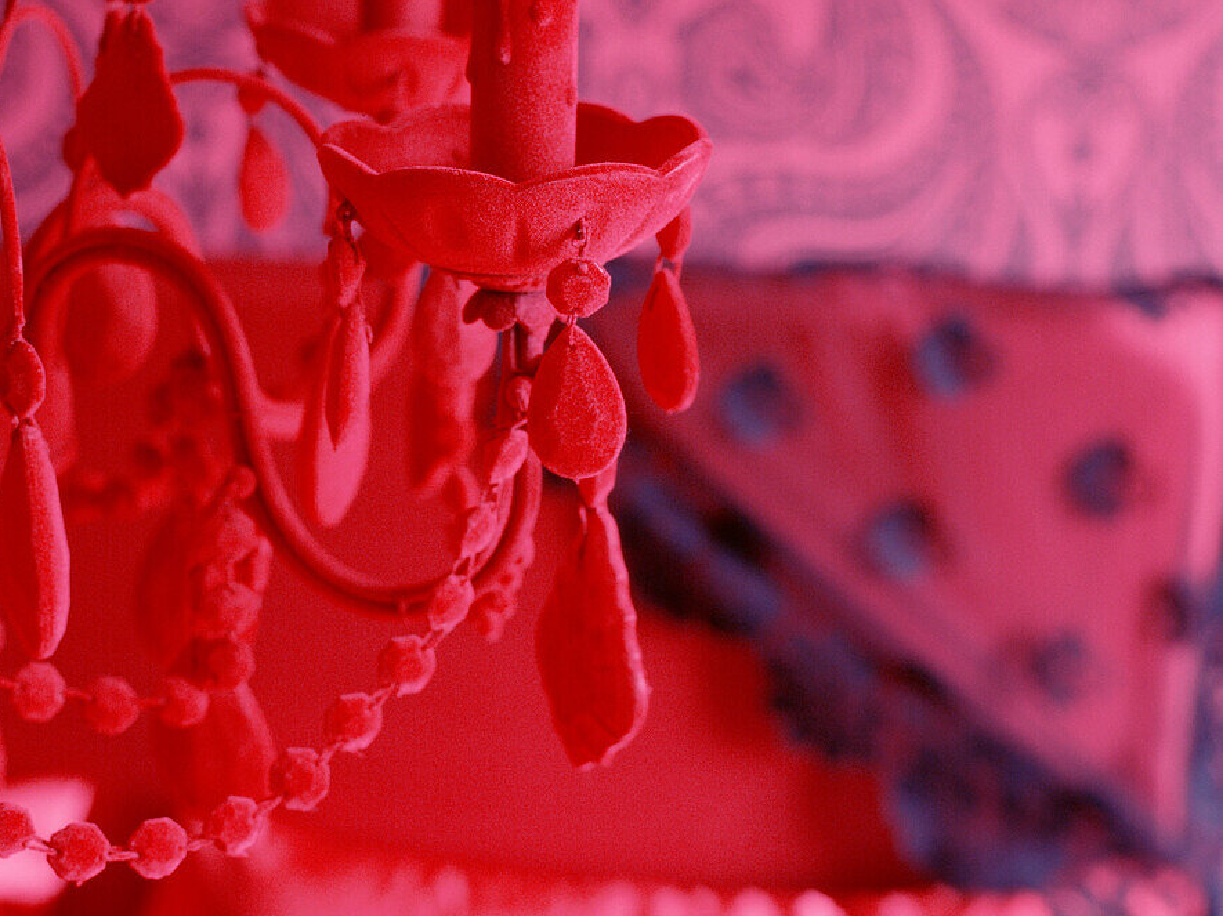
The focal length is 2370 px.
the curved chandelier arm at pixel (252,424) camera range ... 621 millimetres
